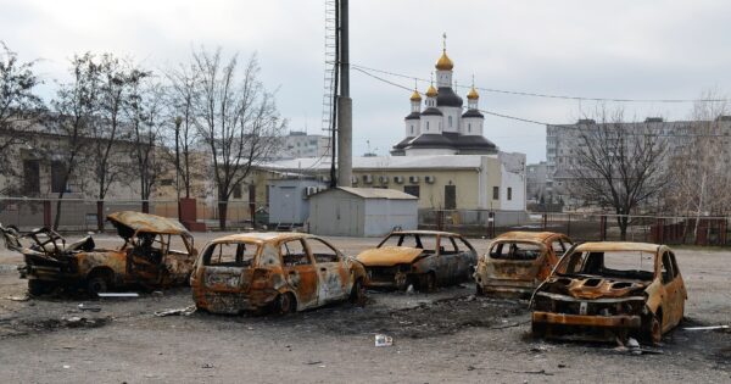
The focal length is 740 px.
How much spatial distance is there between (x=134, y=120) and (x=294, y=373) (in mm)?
36490

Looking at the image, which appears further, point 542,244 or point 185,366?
point 542,244

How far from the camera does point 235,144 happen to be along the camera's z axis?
45250 mm

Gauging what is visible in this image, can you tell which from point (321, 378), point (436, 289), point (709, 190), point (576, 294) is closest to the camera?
point (321, 378)

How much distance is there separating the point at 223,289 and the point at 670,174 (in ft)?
137

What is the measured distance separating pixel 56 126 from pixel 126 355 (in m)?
31.7

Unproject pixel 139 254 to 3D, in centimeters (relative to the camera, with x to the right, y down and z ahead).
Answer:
(-448, 123, 1462)

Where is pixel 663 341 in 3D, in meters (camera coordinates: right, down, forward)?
(3.99, 2.01, 9.88)

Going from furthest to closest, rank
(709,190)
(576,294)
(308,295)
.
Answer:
(709,190), (308,295), (576,294)

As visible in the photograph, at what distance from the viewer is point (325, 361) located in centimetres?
870

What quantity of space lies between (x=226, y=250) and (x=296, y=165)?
48.0 m

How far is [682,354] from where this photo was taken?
9.16 m

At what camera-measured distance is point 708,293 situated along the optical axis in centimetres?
1591

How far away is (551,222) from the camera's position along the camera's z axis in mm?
41125

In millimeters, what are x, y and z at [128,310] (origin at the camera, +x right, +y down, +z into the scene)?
(-4062, 2026, 12633)

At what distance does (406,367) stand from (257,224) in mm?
35466

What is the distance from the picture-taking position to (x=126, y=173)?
42281mm

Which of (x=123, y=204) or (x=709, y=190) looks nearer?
(x=123, y=204)

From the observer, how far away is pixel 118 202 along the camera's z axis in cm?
3534

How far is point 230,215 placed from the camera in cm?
4597

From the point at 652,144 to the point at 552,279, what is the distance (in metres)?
36.3

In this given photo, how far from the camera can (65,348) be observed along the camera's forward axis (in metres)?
9.33

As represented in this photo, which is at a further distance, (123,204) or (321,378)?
(123,204)
